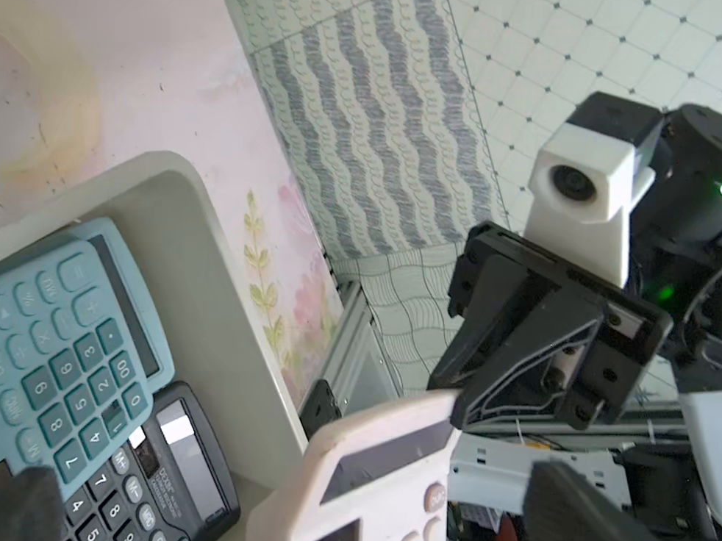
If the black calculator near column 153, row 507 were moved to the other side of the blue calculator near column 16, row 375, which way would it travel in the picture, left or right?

left

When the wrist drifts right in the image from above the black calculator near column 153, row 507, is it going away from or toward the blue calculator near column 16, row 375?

away from

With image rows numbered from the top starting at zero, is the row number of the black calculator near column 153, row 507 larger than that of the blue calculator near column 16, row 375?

yes

